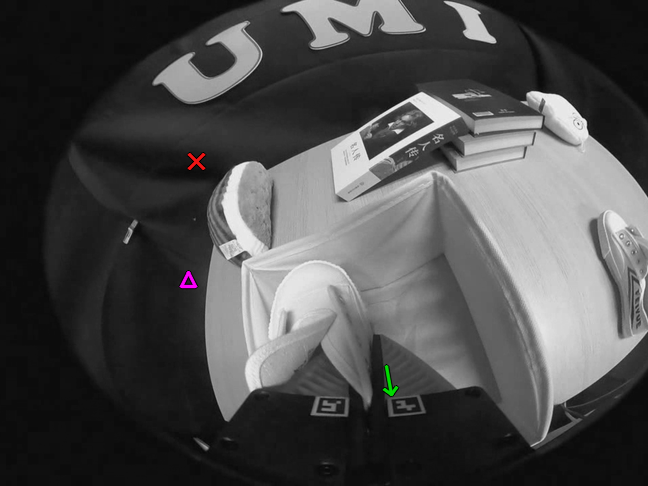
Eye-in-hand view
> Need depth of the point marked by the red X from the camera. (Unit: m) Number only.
0.590
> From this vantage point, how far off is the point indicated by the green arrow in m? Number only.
0.067
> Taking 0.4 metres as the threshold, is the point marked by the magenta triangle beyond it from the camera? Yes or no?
yes
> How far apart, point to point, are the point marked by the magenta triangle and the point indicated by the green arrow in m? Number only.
0.901
